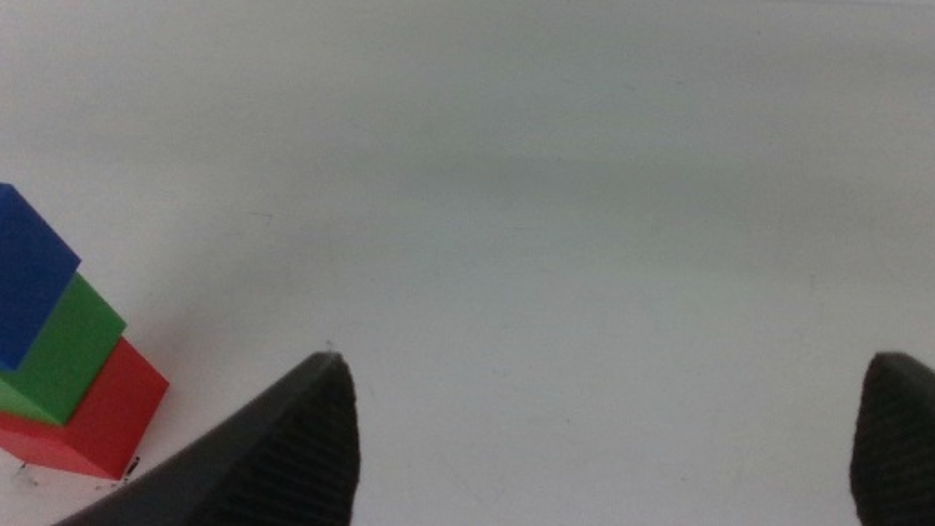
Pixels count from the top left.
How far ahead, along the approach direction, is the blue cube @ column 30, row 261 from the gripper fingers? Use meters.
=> The blue cube @ column 30, row 261: 0.182m.
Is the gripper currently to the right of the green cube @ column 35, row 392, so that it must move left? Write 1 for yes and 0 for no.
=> 1
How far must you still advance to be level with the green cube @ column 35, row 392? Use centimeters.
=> Roughly 17.3cm ahead of the tips.
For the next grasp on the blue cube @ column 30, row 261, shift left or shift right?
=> Left, judging by the image.
